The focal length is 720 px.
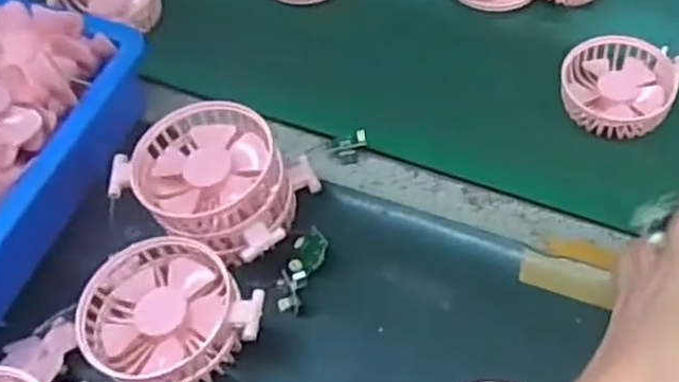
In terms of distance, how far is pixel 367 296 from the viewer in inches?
19.38

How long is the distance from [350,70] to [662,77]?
283 millimetres

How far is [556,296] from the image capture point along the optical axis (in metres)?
0.465

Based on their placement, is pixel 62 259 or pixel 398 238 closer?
pixel 398 238

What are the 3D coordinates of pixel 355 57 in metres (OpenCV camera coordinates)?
(0.018, -0.126, 0.683)

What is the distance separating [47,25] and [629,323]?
43.4cm

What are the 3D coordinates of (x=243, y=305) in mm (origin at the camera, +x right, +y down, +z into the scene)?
(-55, 69, 453)

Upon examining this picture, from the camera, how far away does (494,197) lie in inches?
20.39

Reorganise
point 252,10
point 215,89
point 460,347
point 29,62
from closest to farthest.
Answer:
point 460,347 < point 29,62 < point 215,89 < point 252,10

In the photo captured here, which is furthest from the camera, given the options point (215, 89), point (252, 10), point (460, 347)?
point (252, 10)

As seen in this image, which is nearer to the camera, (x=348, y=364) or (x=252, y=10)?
(x=348, y=364)

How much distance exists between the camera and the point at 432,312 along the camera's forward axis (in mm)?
482

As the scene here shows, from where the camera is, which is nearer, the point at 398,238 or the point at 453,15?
the point at 398,238

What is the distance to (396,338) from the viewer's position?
1.578 ft

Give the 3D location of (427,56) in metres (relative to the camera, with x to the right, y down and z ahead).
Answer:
(0.089, -0.133, 0.703)

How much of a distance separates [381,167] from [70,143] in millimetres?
212

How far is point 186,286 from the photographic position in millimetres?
465

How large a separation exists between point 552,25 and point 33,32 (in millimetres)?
419

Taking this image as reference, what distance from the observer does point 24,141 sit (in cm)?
52.3

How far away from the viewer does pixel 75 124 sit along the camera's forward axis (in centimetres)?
53.1

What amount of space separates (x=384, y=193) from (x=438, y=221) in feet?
0.174

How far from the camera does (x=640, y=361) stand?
1.047 feet

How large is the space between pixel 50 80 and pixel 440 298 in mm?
303
